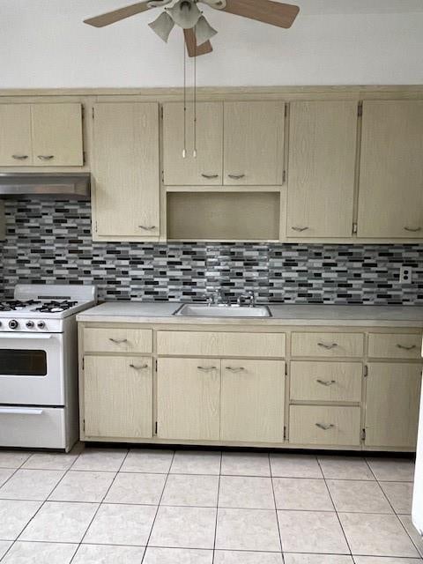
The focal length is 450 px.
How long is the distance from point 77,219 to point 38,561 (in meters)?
2.11

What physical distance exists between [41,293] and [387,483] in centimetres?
253

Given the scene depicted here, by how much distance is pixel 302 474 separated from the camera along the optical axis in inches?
99.5

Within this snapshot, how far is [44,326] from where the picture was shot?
2.61m

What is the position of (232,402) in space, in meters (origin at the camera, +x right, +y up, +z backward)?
(0.12, -0.71, -2.66)

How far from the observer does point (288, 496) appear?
2.30 m

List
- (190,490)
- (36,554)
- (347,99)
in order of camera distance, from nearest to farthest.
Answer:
1. (36,554)
2. (190,490)
3. (347,99)

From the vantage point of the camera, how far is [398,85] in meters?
2.77

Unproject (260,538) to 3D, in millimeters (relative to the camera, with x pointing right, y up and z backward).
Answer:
(214, -1120, -1970)

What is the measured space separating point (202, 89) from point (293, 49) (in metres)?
0.63

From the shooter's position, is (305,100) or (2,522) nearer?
(2,522)

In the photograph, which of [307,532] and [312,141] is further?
[312,141]

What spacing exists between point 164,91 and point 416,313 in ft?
6.86

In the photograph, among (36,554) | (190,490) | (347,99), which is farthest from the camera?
(347,99)

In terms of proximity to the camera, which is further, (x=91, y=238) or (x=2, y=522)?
(x=91, y=238)

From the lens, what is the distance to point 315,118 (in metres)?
2.77

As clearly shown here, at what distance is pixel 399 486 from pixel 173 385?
1354 millimetres

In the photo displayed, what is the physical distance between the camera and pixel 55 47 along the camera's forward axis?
290 cm

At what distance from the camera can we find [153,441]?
8.95 ft

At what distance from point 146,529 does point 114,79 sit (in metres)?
2.58

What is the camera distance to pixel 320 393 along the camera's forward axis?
264 cm

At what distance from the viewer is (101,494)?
2.29 meters

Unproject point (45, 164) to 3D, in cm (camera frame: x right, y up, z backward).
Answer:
(-107, 76, -289)
